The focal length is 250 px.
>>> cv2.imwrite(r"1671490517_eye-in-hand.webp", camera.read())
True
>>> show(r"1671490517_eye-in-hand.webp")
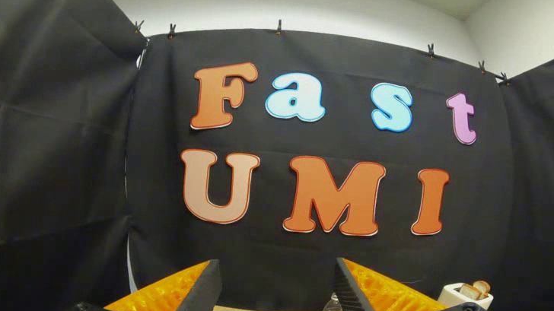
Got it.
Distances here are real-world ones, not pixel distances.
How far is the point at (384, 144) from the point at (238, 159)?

approximately 528 mm

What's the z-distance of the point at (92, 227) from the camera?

approximately 671 mm

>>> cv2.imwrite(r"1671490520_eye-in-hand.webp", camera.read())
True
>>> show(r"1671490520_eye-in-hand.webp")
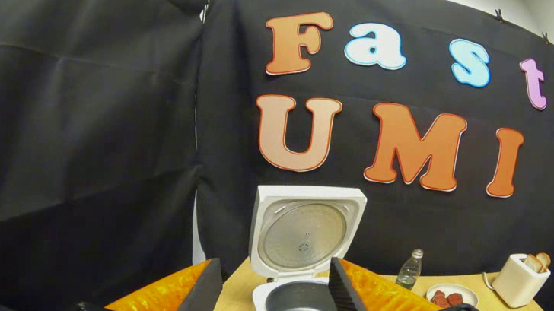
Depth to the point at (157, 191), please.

approximately 779 mm

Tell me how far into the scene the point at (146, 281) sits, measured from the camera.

approximately 697 mm

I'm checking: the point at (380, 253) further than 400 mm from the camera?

yes

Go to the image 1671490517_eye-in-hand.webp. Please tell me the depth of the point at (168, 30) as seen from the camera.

approximately 1001 mm

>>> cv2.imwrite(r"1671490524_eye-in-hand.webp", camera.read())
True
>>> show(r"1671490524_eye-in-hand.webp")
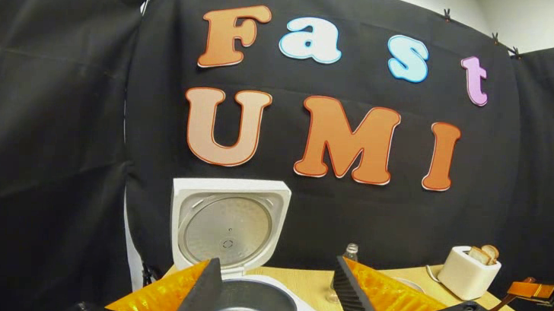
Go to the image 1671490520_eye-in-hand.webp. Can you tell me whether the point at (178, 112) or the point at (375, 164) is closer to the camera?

the point at (375, 164)

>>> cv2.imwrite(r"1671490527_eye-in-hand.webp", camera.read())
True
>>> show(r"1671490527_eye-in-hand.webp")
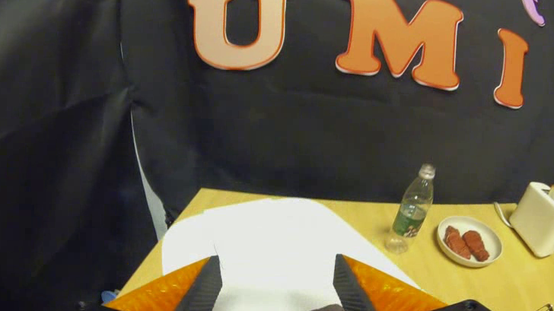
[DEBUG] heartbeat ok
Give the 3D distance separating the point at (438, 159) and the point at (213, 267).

approximately 640 mm

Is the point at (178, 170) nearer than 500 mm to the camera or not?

no

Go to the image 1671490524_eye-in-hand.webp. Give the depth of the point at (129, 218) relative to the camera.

approximately 875 mm

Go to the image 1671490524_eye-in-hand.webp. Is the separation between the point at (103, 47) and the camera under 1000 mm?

yes

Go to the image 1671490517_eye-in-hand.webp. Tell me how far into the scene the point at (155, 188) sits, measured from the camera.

approximately 899 mm

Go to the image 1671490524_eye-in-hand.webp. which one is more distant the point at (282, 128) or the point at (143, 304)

the point at (282, 128)

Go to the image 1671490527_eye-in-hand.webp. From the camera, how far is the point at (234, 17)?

approximately 519 mm

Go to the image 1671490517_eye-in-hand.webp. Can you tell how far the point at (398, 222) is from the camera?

approximately 771 mm

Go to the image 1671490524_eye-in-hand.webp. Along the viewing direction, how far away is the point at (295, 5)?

approximately 765 mm

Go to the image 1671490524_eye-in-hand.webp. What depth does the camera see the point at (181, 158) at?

approximately 849 mm

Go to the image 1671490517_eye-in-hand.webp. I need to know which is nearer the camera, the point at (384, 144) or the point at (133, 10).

the point at (384, 144)

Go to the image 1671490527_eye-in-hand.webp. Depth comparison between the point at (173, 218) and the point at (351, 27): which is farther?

the point at (173, 218)

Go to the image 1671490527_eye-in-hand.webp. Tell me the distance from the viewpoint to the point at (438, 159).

approximately 557 mm

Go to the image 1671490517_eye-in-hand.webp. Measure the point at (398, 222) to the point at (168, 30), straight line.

approximately 1429 mm

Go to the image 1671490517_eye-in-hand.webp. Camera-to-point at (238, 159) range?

approximately 841 mm

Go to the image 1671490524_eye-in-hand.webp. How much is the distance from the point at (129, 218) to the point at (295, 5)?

approximately 1191 mm

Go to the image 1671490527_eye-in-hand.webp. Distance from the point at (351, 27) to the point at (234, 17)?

approximately 287 mm

